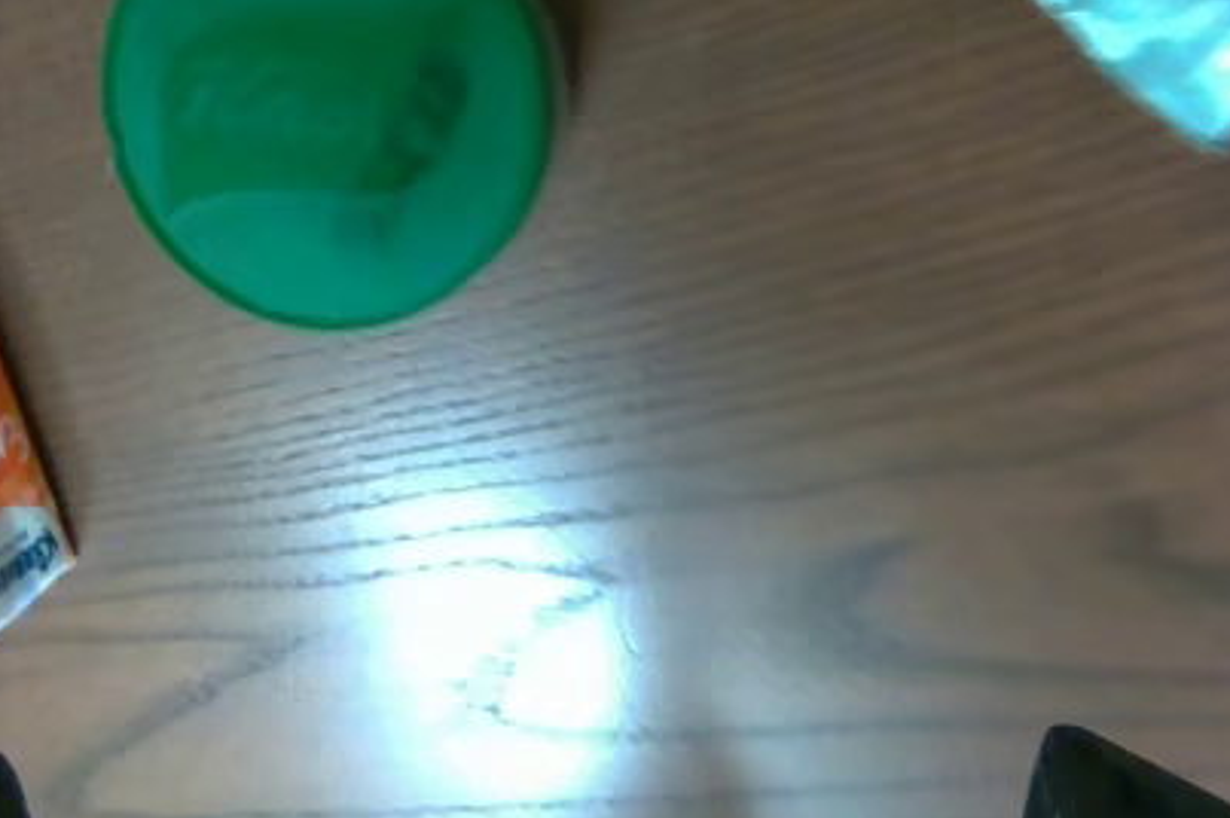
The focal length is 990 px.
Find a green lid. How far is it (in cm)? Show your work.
Location: (328, 74)
Opposite edges: (108, 125), (553, 125)
Size in the image = 553 - 108 = 445 px
Real size ≈ 6.6 cm
Depth = focal length · real size / size in the image = 990 · 6.6 / 445 = 14.7 cm
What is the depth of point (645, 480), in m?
0.247
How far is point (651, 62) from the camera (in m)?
0.212
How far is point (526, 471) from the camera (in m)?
0.250
